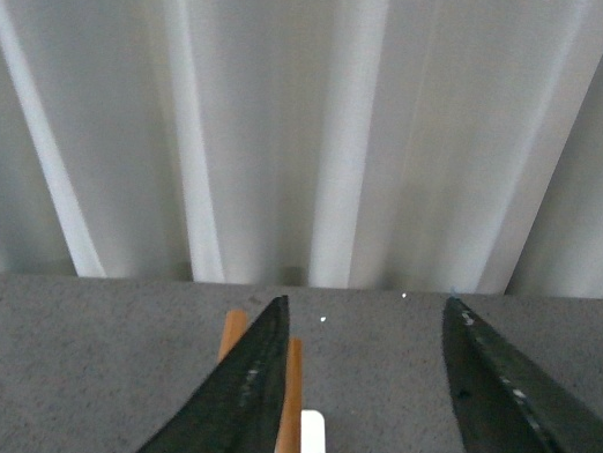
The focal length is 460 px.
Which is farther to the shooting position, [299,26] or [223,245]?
[223,245]

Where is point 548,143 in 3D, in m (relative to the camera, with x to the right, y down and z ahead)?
(0.237, -0.079, 0.430)

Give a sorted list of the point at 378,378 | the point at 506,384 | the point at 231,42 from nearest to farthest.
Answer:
1. the point at 506,384
2. the point at 231,42
3. the point at 378,378

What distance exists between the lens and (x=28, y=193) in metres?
0.538

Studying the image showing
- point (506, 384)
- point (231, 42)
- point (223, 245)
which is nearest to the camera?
point (506, 384)

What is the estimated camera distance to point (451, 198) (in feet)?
1.662

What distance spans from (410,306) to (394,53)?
0.286 m

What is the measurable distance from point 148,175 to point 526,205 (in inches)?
16.03

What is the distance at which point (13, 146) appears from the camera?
498 mm

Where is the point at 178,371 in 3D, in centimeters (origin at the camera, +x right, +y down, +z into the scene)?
(-11.7, 13.8, 44.5)

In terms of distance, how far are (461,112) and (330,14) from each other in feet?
0.535

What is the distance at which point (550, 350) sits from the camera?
0.485 m

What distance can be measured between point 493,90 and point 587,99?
0.353 feet

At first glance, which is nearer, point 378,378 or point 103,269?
point 378,378

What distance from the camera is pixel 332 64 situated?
1.318 feet

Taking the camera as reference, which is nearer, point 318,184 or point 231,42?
point 231,42

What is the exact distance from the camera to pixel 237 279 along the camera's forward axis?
1.807ft

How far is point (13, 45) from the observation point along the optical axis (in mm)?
373

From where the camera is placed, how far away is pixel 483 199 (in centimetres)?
48.3

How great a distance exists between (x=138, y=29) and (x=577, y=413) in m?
0.450

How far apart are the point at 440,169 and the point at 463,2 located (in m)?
0.168

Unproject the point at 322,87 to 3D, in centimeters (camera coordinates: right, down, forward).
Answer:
(2.0, -12.8, 42.1)

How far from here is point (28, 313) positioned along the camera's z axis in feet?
1.642
